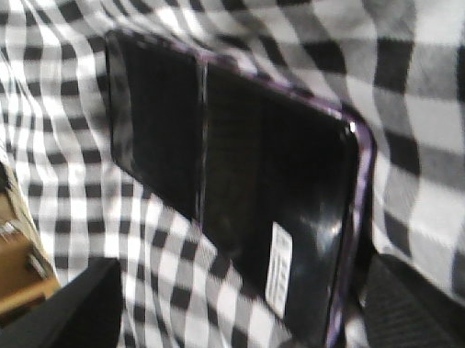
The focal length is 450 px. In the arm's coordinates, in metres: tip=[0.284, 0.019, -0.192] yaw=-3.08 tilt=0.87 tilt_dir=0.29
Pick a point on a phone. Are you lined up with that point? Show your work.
Phone: at (262, 162)
Where the gripper would land if lowered vertically: (304, 254)
Error right in the image ≈ -0.023 m
Error up in the image ≈ 0.020 m
Image right, in the arm's axes = (cos(yaw), sin(yaw)) = (cos(-3.08), sin(-3.08)) = (-0.998, -0.062)
Image up, in the arm's axes = (-sin(yaw), cos(yaw)) = (0.062, -0.998)
Move = error right × image right + error up × image up = -0.023 × (-0.998, -0.062) + 0.020 × (0.062, -0.998) = (0.024, -0.019) m
New position = tip + move = (0.284, 0.019) + (0.024, -0.019) = (0.308, 0.000) m
Distance to move = √(0.024² + (-0.019)²) = 0.031 m
Lined up (within 0.02 m)? 0.031 ≥ 0.02, so no
